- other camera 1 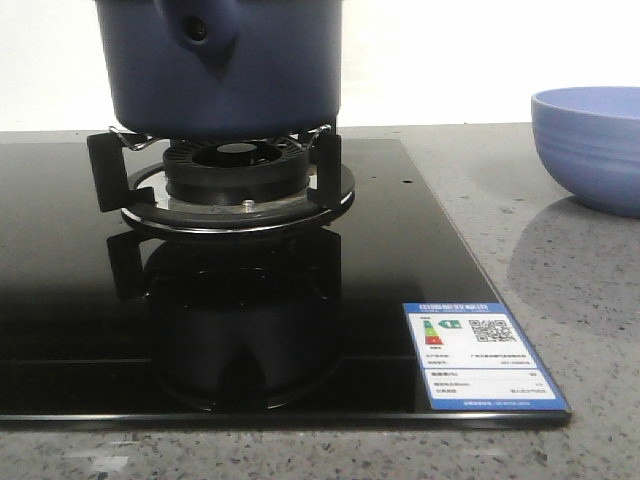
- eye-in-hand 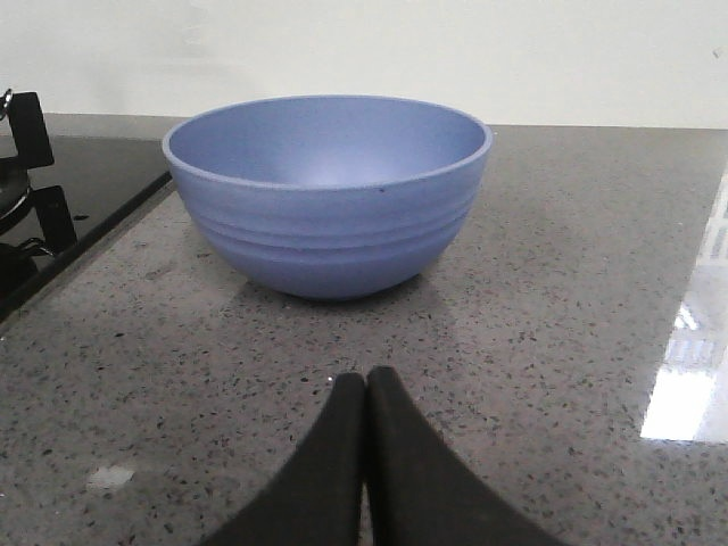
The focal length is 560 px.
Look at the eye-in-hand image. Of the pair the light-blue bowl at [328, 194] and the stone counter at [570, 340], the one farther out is the stone counter.
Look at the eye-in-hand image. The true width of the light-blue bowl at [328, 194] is 12.1 cm.
